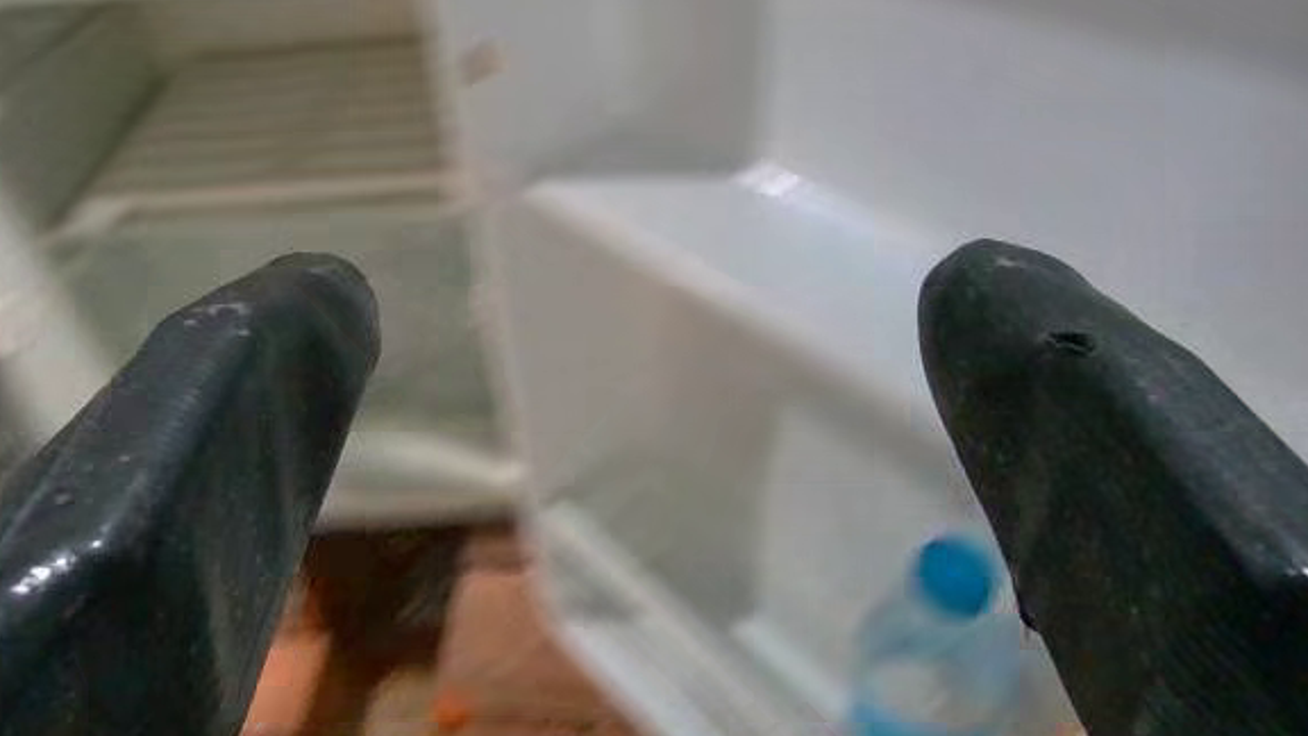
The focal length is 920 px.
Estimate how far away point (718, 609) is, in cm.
55.1
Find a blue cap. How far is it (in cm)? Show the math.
Pixel: (954, 569)
Opposite edges: (956, 537), (956, 614)
Apparent size = 614 − 537 = 77 px
Actual size ≈ 3.0 cm
Distance = focal length × actual size ÷ apparent size = 920 × 3.0 ÷ 77 = 35.8 cm
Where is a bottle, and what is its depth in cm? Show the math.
Pixel: (938, 659)
Opposite edges: (857, 653), (1019, 675)
Apparent size = √((1019 − 857)² + (675 − 653)²) = 163 px
Actual size ≈ 6.8 cm
Distance = focal length × actual size ÷ apparent size = 920 × 6.8 ÷ 163 = 38.4 cm
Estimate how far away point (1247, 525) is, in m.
0.057
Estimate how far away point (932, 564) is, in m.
0.366
